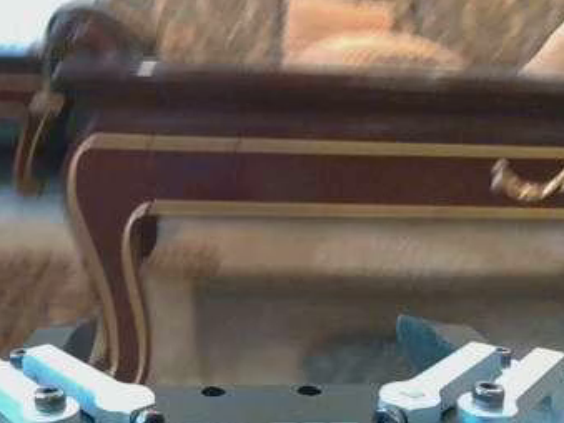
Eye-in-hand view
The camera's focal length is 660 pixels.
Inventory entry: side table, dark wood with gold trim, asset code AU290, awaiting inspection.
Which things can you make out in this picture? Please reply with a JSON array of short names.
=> ["dark wooden furniture with gold trim", "curved furniture leg", "ornate gold-coloured handle", "robot gripper", "bolts on the gripper"]
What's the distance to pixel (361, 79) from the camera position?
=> 2.9 feet.
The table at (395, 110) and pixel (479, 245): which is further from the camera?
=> Pixel (479, 245).
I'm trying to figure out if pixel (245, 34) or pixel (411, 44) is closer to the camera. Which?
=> Pixel (411, 44).
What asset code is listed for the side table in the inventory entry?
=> The side table's asset code is AU290.
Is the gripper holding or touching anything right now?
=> Nothing that can be seen.
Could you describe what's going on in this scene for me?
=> A robot gripper with pale metal links and dark bolts is facing a dark reddish-brown piece of furniture, which looks like an ornate table with gold-coloured trim and a curved leg. A decorative handle is visible on its front at the right. The picture is blurry, and the background is mostly mottled brown and beige.
